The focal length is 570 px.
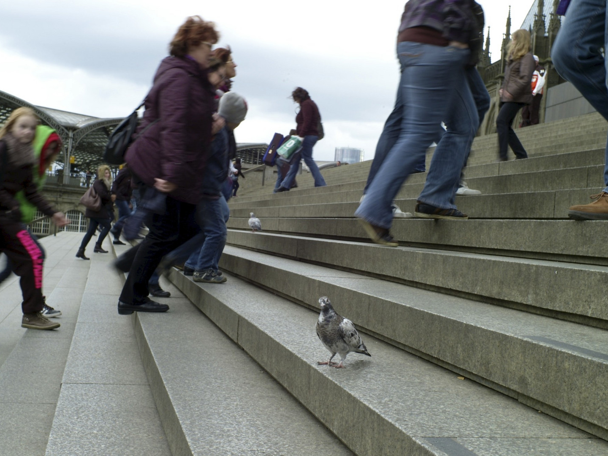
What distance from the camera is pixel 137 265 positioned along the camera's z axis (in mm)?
4265

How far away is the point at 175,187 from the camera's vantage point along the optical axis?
12.5 ft

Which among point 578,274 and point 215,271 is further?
point 215,271

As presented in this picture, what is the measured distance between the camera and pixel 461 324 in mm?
2178

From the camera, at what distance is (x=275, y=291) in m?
4.35

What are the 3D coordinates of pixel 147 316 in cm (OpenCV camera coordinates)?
(-115, 65, 419)

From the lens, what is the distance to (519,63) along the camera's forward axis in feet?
23.6

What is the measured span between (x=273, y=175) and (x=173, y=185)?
29352mm

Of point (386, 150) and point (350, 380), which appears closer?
point (350, 380)

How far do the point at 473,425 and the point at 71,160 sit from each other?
51986 millimetres

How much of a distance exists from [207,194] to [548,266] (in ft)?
9.56

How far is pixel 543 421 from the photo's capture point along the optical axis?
1.76 meters

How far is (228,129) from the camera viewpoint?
4.86m

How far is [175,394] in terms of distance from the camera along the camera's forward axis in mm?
2547

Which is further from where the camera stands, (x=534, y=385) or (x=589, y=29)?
(x=589, y=29)

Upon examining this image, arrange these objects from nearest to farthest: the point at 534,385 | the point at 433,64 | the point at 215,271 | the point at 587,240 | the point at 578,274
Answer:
the point at 534,385, the point at 578,274, the point at 587,240, the point at 433,64, the point at 215,271

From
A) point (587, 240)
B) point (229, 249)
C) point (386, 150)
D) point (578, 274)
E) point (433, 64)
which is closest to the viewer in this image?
point (578, 274)

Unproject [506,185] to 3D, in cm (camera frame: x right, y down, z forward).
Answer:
(164, -34, 463)

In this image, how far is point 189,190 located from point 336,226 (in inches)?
75.7

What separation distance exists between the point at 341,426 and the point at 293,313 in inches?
59.7

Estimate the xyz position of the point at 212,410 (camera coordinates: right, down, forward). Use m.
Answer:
(-0.38, 0.76, 2.38)

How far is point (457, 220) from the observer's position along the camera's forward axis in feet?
12.4

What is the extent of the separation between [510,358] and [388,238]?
5.61ft
